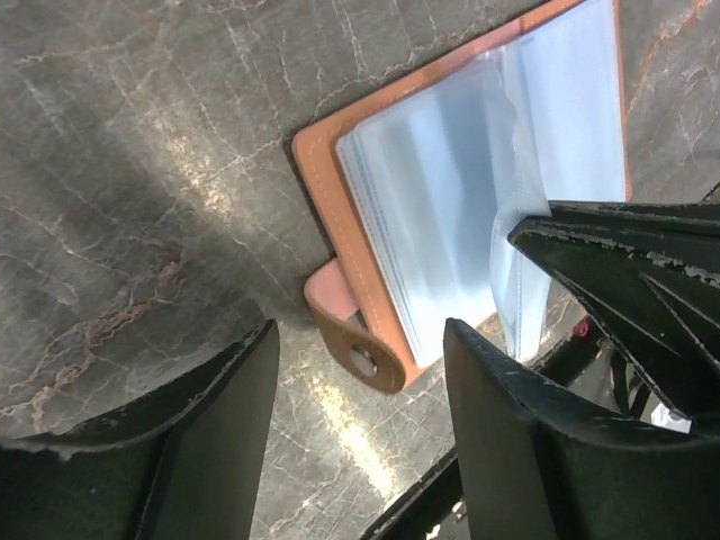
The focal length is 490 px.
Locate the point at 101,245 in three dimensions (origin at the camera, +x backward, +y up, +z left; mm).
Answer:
(-120, 6, 63)

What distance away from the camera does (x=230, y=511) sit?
9.7 cm

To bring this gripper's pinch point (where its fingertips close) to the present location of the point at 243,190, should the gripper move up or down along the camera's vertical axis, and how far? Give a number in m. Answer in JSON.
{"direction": "up", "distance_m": 0.041}

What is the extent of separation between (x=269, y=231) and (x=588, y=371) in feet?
0.71

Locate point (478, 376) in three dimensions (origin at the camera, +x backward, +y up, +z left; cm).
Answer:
(-10.4, -2.3, -2.5)

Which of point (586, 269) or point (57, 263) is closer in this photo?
point (57, 263)

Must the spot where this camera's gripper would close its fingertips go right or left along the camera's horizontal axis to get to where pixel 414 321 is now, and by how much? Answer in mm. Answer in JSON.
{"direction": "right", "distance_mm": 21}

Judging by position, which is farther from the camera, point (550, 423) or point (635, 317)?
point (635, 317)

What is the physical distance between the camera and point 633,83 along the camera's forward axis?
9.04 inches

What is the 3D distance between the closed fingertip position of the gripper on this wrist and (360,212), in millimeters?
39

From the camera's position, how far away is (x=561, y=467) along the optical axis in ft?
0.20

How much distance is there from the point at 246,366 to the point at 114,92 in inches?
2.77

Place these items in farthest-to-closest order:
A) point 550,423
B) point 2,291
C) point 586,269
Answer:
point 586,269 → point 2,291 → point 550,423

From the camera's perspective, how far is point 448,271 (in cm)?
18.8

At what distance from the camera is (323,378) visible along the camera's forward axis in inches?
6.66

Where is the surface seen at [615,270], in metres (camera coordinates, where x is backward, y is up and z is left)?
(-0.136, 0.000, -0.072)

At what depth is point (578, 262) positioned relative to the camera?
142 mm

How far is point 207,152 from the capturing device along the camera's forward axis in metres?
0.13

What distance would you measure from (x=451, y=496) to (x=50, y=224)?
0.21 meters

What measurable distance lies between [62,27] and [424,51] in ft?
0.34

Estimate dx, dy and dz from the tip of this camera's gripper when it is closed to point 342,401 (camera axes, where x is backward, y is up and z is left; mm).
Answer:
(-27, -28, 6)

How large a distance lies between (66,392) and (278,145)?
0.09m

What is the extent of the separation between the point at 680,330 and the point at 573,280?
3.3 centimetres

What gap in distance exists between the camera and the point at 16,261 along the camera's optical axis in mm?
111

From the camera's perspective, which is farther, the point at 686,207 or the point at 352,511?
the point at 352,511

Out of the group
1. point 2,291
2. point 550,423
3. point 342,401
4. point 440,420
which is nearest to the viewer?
point 550,423

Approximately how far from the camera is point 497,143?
18.4cm
